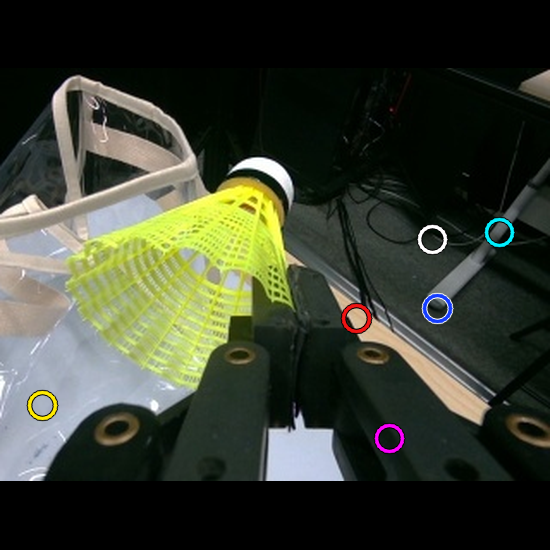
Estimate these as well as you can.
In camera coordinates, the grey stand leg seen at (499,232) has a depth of 4.8 ft.
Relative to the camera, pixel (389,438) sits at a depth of 0.2 ft.
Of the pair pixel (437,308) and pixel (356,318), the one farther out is pixel (437,308).
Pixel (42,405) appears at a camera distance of 1.0 ft.
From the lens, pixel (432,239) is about 5.5 ft away.
